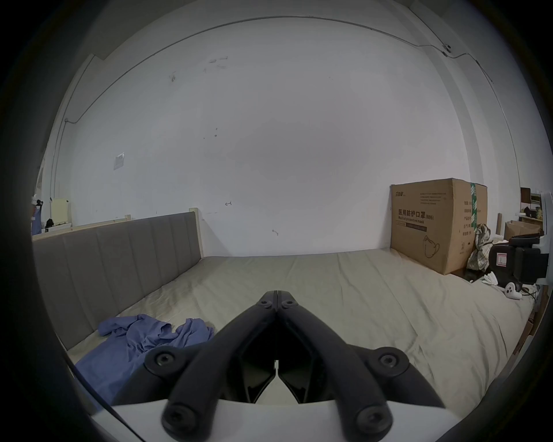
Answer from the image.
1. Is the spot at pixel <255, 242> or is the spot at pixel <157, 323> the farther one from the camera?
The spot at pixel <255, 242>.
2. Estimate depth: the spot at pixel <220, 188>.
114.7 centimetres.
3. Which one is less deep in the scene, the spot at pixel <299, 249> or the spot at pixel <151, 245>?
The spot at pixel <151, 245>.
4. Camera-to-spot at pixel <321, 229> range?
113.9 centimetres.
5. In this picture, how far from the camera is the spot at pixel <193, 247>?
105.0 centimetres.
